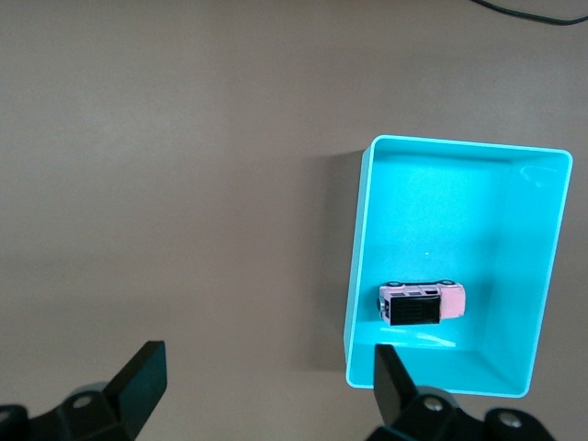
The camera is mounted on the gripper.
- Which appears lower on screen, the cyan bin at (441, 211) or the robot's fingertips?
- The robot's fingertips.
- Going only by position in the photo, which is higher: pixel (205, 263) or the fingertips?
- Pixel (205, 263).
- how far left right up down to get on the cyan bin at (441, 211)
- Right 9.1 inches, up 1.3 inches.
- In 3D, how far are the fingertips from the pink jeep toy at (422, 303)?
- Approx. 14.9 inches.
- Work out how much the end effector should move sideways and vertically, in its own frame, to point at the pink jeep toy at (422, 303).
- Right 7.4 inches, down 3.6 inches.
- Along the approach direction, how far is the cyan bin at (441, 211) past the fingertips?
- Approx. 14.5 inches.
